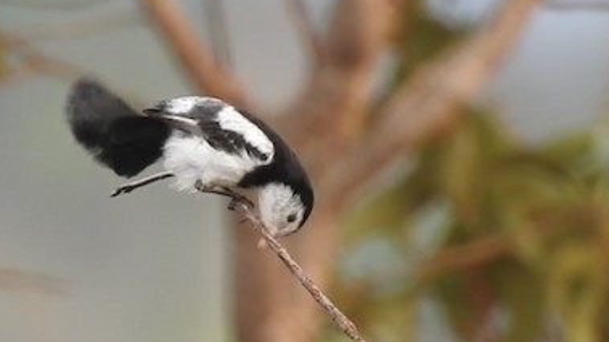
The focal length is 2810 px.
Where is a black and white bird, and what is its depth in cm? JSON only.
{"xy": [195, 150], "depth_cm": 117.0}
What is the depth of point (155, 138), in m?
1.174
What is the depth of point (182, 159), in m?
1.169
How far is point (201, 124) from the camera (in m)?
1.180
